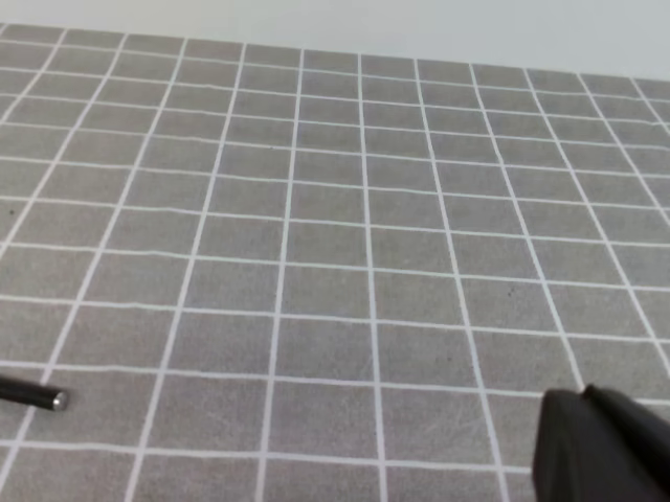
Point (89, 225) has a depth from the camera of 35.9 centimeters.
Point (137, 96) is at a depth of 47.7 centimeters.
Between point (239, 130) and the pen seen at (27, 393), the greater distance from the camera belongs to point (239, 130).
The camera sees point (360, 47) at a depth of 59.1 centimeters.
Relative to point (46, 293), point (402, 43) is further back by 27.8 centimeters.
